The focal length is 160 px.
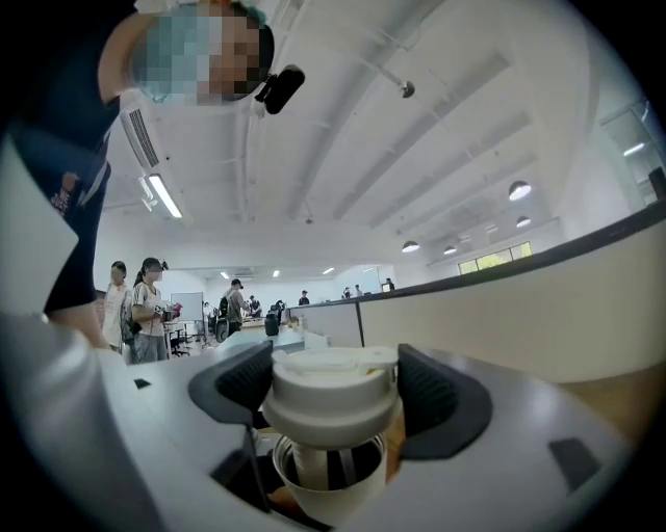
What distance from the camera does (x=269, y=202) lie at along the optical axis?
3.523 m

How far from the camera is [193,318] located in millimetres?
3700

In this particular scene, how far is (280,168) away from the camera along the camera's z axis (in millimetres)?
2710

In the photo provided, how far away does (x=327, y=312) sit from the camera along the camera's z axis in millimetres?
1070

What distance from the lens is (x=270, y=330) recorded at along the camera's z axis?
141.4cm

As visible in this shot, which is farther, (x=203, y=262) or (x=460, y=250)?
(x=460, y=250)

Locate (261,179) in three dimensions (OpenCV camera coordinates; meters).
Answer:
(-1.536, -1.836, 2.814)

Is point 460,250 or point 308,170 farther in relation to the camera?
point 460,250

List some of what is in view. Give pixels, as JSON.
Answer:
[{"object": "lid", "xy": [331, 406]}]

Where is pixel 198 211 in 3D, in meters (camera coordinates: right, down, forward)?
(-3.340, -1.370, 2.959)

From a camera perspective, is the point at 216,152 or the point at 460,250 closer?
the point at 216,152

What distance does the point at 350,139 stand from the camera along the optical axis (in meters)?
2.363

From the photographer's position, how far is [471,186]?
3.316m

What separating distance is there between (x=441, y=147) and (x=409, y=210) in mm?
2163

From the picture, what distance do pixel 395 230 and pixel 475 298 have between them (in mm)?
5776

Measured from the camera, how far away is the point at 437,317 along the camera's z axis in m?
0.409

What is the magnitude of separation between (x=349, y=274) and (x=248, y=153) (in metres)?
4.564

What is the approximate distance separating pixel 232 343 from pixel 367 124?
3525 mm
